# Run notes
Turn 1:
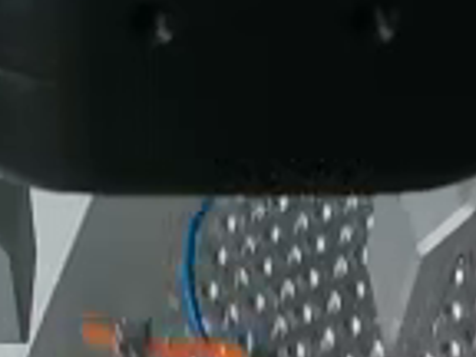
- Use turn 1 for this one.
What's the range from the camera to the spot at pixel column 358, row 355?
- 16.0 inches.
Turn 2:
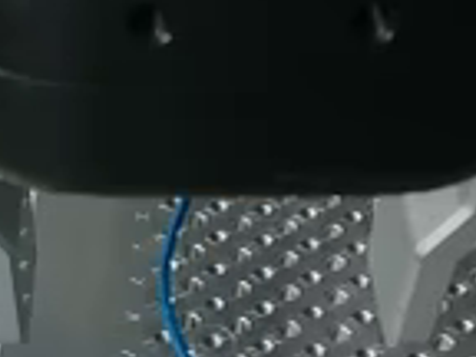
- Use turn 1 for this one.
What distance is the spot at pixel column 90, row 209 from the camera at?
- 17.5 inches.
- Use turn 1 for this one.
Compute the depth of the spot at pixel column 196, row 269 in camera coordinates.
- 16.8 inches.
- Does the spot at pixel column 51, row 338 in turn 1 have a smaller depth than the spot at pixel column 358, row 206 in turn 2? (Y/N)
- Y.
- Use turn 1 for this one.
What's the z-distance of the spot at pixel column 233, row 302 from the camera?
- 16.4 inches.
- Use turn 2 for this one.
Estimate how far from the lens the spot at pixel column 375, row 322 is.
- 16.0 inches.
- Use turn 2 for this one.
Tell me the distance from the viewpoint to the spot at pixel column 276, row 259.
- 16.9 inches.
